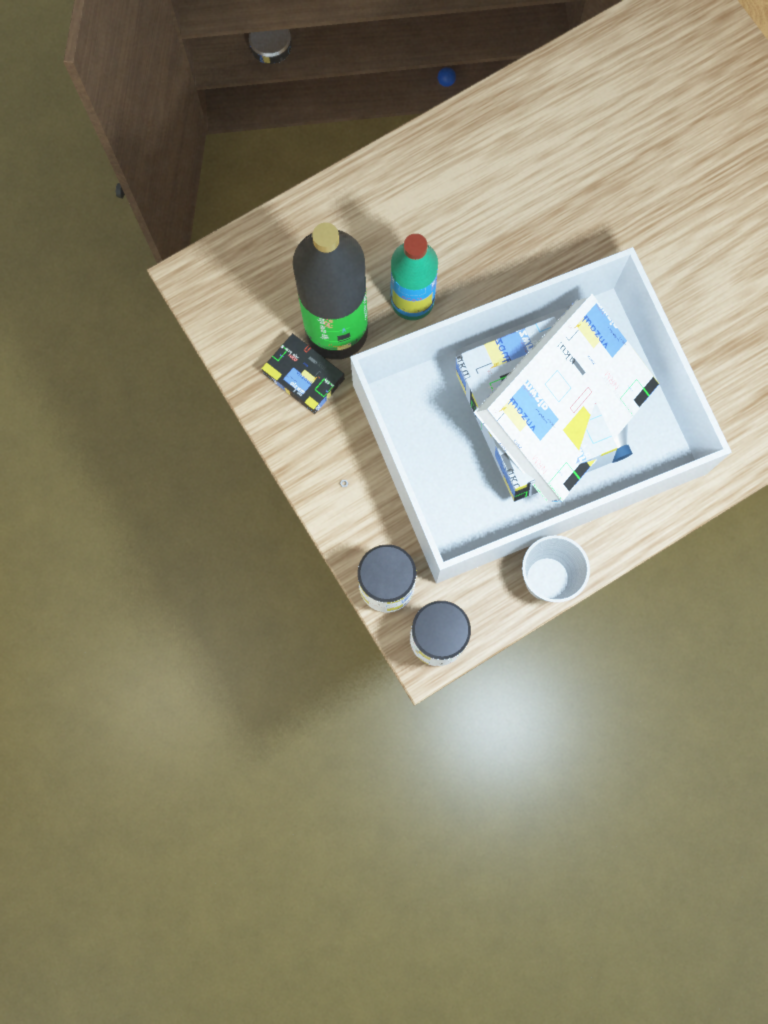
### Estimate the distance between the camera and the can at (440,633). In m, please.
Around 1.48 m.

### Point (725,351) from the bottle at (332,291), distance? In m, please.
~0.59 m

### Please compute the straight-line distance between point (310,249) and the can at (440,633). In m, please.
Somewhere around 0.49 m.

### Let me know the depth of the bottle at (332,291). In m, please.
1.44 m, roughly.

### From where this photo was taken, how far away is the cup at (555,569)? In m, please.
Looks like 1.61 m.

